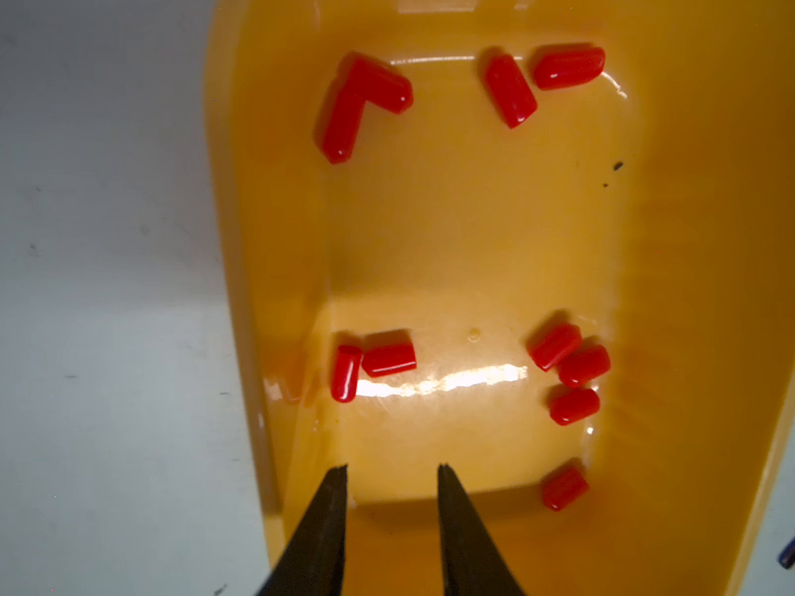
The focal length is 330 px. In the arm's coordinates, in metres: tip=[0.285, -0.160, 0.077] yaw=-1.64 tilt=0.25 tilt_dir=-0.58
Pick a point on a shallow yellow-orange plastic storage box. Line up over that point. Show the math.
Shallow yellow-orange plastic storage box: pixel (474, 226)
Spot straight below the gripper: (376, 376)
Offset right in the picture ≈ 0.044 m
Offset up in the picture ≈ 0.062 m
Picture right, in the arm's axes = (cos(yaw), sin(yaw)) = (cos(-1.64), sin(-1.64)) = (-0.069, -0.998)
Picture up, in the arm's axes = (-sin(yaw), cos(yaw)) = (0.998, -0.069)
Move = offset right · picture right + offset up · picture up = 0.044 · (-0.069, -0.998) + 0.062 · (0.998, -0.069) = (0.059, -0.048) m
Target = tip + move = (0.285, -0.160) + (0.059, -0.048) = (0.344, -0.208) m
Length of the move = √(0.059² + (-0.048)²) = 0.076 m
Already lined up (within 0.02 m)? 0.076 ≥ 0.02, so no
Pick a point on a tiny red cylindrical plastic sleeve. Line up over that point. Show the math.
Tiny red cylindrical plastic sleeve: pixel (508, 85)
Spot straight below the gripper: (376, 376)
Offset right in the picture ≈ 0.051 m
Offset up in the picture ≈ 0.112 m
Picture right, in the arm's axes = (cos(yaw), sin(yaw)) = (cos(-1.64), sin(-1.64)) = (-0.069, -0.998)
Picture up, in the arm's axes = (-sin(yaw), cos(yaw)) = (0.998, -0.069)
Move = offset right · picture right + offset up · picture up = 0.051 · (-0.069, -0.998) + 0.112 · (0.998, -0.069) = (0.108, -0.059) m
Target = tip + move = (0.285, -0.160) + (0.108, -0.059) = (0.393, -0.219) m
Length of the move = √(0.108² + (-0.059)²) = 0.123 m
Already lined up (within 0.02 m)? 0.123 ≥ 0.02, so no
